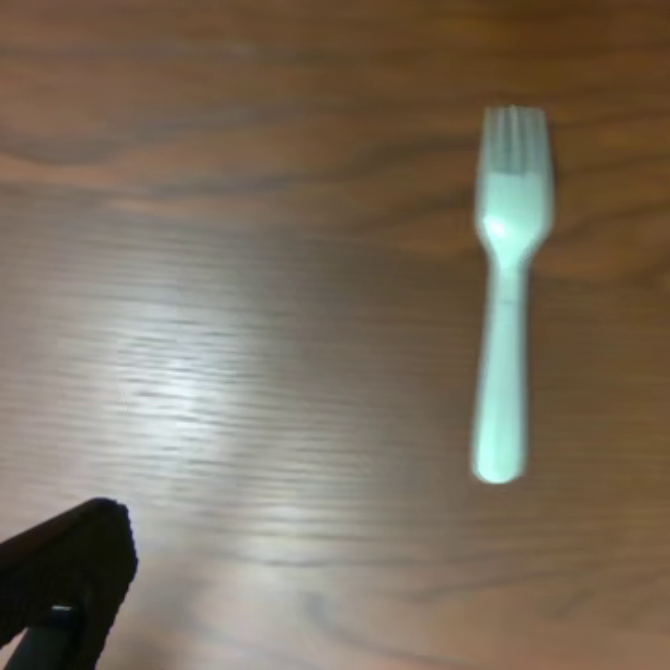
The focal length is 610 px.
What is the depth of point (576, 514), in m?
0.29
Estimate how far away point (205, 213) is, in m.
0.24
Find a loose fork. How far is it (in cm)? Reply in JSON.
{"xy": [505, 280], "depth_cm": 24.0}
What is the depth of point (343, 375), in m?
0.26
